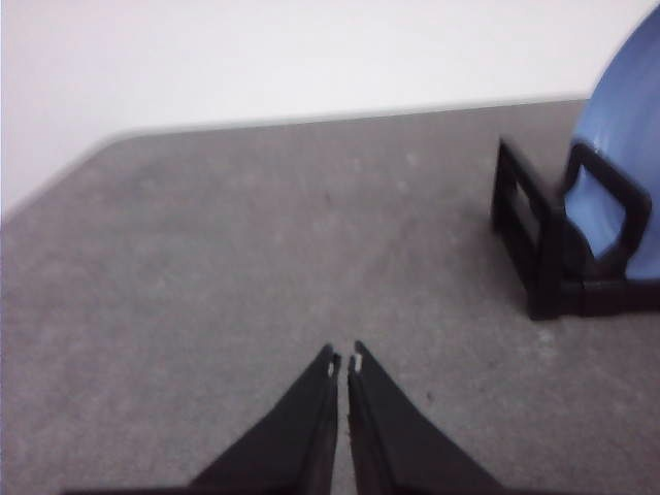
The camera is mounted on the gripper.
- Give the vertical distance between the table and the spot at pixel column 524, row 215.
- Its height is 0.040 metres.
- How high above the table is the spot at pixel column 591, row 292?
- Its height is 0.018 metres.
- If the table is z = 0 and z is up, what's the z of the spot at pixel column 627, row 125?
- It's 0.078 metres up.
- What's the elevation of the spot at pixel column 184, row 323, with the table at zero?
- It's 0.000 metres up.
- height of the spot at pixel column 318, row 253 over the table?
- Its height is 0.000 metres.
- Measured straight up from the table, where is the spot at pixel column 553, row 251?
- It's 0.050 metres up.
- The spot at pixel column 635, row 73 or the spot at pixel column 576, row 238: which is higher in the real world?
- The spot at pixel column 635, row 73 is higher.
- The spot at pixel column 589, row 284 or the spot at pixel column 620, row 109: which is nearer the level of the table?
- The spot at pixel column 589, row 284 is lower.
